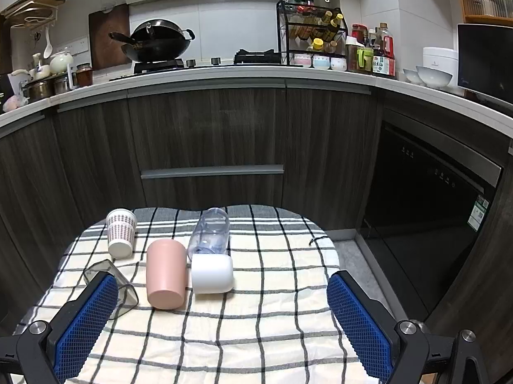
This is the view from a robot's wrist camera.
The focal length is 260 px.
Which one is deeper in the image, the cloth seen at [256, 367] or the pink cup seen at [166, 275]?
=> the pink cup
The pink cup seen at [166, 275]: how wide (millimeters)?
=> 67 mm
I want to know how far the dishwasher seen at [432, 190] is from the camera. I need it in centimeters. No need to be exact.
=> 56 cm
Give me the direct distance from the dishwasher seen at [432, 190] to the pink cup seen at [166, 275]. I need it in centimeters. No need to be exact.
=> 74 cm
